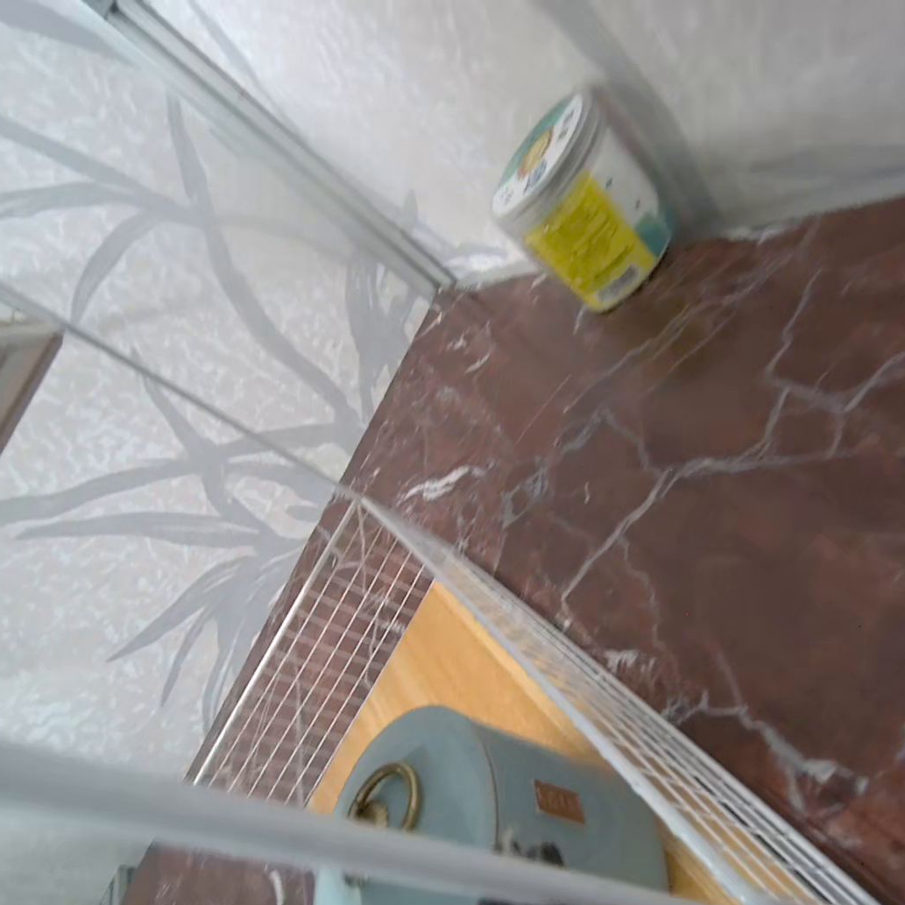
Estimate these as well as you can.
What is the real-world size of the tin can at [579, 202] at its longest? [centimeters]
Roughly 10.7 centimetres.
